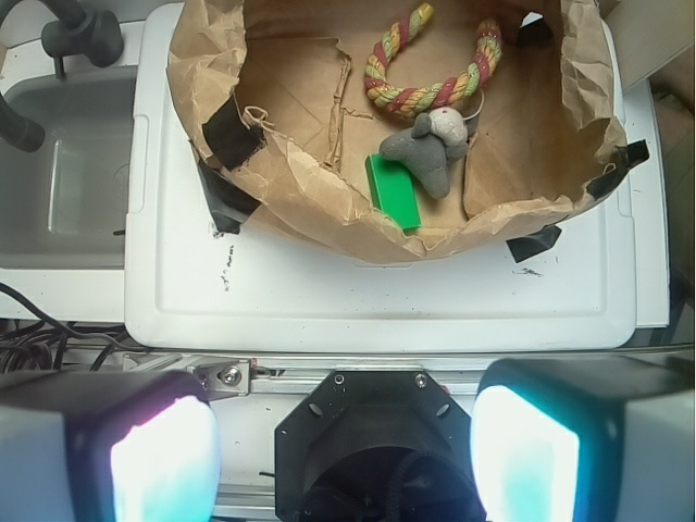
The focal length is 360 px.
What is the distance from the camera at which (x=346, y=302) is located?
11.37 inches

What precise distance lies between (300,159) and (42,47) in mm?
352

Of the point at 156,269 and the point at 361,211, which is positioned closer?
the point at 361,211

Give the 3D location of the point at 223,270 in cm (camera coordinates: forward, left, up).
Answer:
(29.2, 8.7, -0.3)

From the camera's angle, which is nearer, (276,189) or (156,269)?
(276,189)

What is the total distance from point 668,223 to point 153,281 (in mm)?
449

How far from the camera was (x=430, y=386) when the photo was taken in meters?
0.273

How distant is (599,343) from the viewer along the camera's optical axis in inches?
11.20

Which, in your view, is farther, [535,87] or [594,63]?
[535,87]

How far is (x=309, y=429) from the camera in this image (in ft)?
0.868

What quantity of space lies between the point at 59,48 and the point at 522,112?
0.400 metres

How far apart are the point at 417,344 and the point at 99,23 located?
0.378m

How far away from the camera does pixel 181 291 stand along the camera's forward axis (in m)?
0.292

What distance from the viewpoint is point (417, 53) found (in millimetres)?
288

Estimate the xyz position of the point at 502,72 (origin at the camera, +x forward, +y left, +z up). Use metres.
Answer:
(0.280, -0.140, 0.157)

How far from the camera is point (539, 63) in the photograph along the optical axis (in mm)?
265

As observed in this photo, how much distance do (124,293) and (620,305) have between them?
41.9 centimetres

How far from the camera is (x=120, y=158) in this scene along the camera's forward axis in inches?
12.48

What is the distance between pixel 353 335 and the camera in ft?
0.941

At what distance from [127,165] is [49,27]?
138mm

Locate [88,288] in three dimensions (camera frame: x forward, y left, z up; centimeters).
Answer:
(30.7, 21.4, -2.0)
